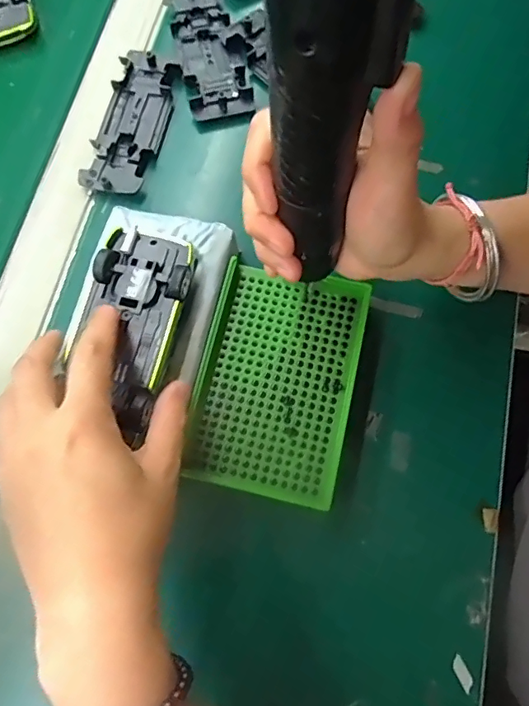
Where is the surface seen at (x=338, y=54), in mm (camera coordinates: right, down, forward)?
(22, -90, 151)

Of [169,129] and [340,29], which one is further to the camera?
[169,129]

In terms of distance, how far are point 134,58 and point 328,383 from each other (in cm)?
29.4

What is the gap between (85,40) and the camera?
0.41 m

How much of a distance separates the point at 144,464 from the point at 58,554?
1.94 inches

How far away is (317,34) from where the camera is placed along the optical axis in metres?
0.14

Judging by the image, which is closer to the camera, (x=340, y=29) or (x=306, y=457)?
(x=340, y=29)

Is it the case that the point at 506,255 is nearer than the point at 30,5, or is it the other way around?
the point at 506,255

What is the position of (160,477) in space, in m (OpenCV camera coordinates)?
(-0.047, 0.056, 0.227)

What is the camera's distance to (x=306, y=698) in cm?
26.8

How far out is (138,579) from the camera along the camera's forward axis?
0.666 ft

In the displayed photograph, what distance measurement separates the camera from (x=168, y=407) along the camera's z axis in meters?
0.26

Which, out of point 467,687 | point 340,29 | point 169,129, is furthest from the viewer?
point 169,129

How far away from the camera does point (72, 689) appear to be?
0.19 m

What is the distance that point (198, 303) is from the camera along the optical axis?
305mm

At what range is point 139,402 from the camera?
0.882ft

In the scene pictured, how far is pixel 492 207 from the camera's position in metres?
0.27

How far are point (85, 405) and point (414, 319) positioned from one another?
212 millimetres

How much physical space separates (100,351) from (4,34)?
1.046 feet

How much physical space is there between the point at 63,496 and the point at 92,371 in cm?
5.6

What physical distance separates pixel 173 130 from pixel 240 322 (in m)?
0.17

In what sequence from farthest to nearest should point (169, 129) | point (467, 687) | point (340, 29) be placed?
point (169, 129) > point (467, 687) > point (340, 29)

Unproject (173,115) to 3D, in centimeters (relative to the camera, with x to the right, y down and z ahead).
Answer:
(-7.0, -18.1, 38.2)
